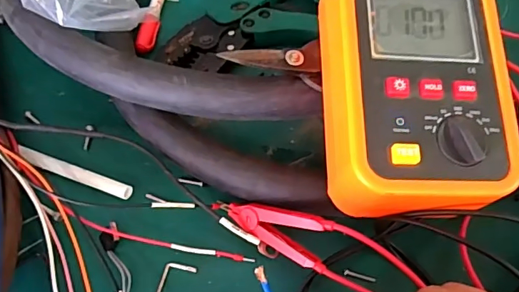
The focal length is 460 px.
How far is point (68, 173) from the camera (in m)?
0.333
